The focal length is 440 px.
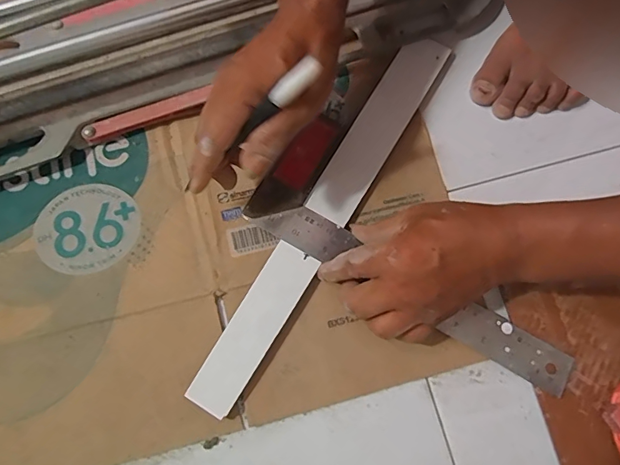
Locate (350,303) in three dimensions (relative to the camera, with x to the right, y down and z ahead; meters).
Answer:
(0.031, 0.053, 0.333)

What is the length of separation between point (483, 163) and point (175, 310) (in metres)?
0.311

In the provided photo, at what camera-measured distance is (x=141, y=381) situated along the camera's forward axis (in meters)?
0.362

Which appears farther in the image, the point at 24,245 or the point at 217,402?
the point at 24,245

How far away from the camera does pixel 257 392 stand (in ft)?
1.203

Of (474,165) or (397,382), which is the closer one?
(397,382)

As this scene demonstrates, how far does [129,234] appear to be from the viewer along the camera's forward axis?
39.2 centimetres

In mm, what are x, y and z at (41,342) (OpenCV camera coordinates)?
(-222, 91, 368)

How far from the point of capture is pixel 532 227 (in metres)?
0.298

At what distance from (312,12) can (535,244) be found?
21.7 cm

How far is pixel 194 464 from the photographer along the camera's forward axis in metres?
0.355

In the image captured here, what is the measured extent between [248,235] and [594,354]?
308 millimetres

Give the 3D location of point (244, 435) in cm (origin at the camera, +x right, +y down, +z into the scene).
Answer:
(-5.3, 16.4, 36.0)

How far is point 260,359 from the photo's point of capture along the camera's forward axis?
0.361 meters

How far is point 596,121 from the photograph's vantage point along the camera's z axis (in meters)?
0.434

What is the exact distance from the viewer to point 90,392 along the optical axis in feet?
1.180

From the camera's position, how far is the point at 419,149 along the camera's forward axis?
16.49 inches

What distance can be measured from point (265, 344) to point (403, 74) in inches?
11.10

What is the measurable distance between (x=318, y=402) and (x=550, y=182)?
1.034ft

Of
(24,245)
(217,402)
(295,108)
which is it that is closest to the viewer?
(295,108)

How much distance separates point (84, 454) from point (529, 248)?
0.370 metres

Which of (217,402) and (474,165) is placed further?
(474,165)

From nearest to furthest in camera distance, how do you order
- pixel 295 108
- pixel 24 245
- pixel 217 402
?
1. pixel 295 108
2. pixel 217 402
3. pixel 24 245
